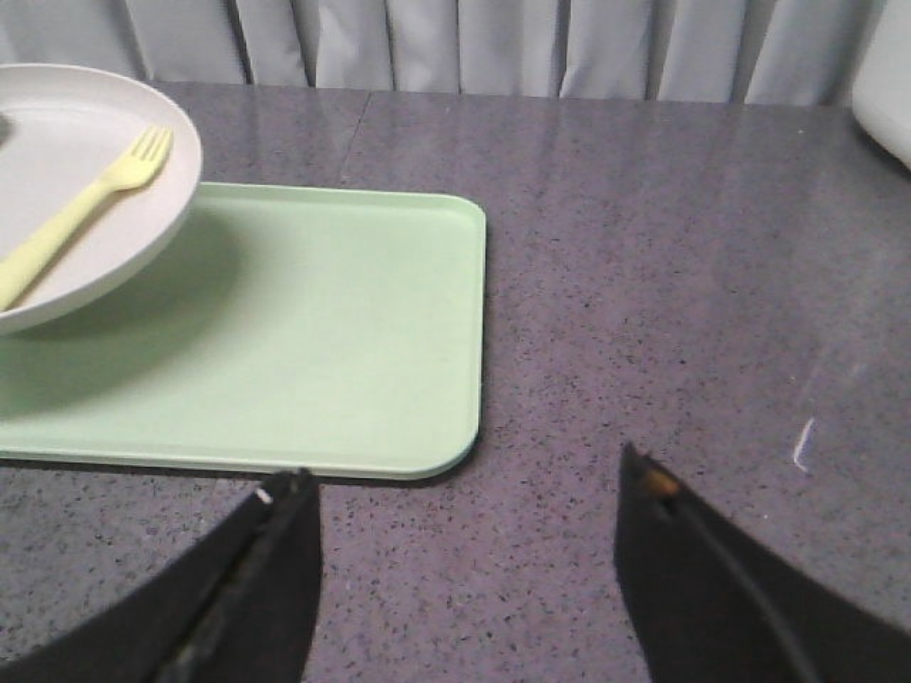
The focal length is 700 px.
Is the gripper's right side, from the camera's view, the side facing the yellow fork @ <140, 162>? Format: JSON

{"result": "no"}

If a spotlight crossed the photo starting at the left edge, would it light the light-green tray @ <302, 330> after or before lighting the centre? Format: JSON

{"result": "before"}

